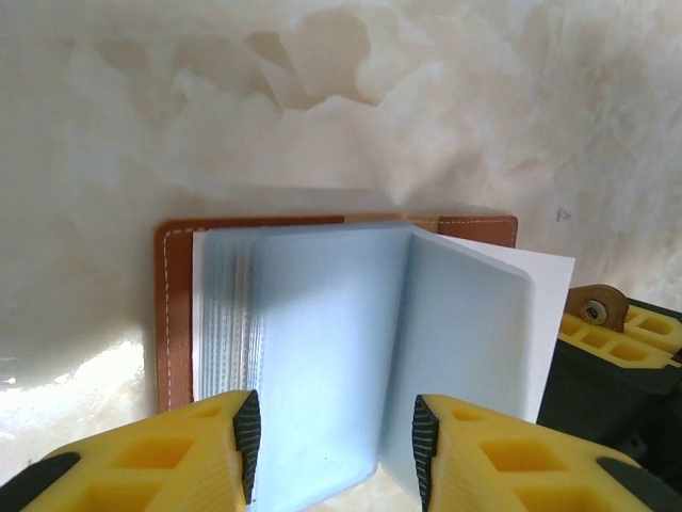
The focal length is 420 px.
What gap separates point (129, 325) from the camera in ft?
0.361

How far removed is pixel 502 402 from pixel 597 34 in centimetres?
18.0

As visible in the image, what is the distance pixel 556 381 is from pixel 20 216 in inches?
6.87

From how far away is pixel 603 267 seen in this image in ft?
0.858

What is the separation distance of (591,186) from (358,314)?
173mm

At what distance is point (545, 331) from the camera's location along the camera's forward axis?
0.129m

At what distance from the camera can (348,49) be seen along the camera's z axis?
126mm

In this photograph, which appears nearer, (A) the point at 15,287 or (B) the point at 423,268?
(A) the point at 15,287

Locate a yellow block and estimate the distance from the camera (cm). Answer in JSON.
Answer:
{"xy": [613, 353], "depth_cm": 15.4}

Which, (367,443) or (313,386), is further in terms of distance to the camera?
(367,443)

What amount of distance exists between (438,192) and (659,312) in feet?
0.339

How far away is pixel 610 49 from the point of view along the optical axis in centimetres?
20.4

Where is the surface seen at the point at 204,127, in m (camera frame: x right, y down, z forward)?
(-0.034, -0.034, 0.108)

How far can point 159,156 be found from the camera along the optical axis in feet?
0.341

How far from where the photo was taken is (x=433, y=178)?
15.9cm

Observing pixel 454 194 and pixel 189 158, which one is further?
pixel 454 194

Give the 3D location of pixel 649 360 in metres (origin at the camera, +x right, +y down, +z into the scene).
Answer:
(0.111, 0.035, 0.145)

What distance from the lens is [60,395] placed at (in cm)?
10.5
